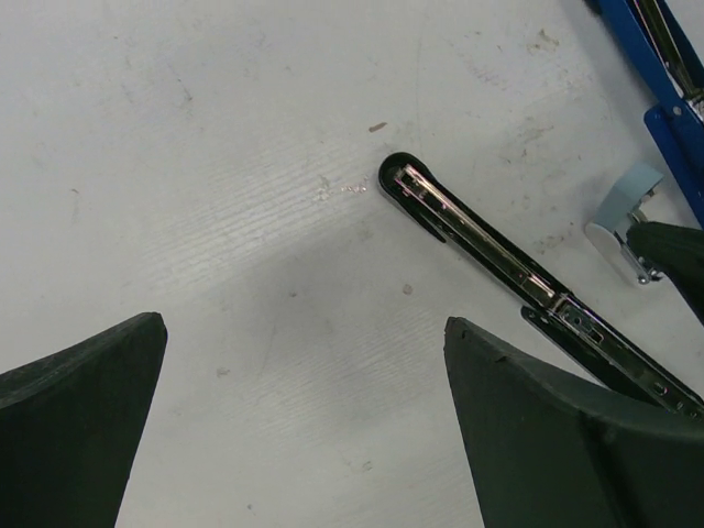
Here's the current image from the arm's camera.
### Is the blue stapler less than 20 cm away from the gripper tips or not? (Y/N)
N

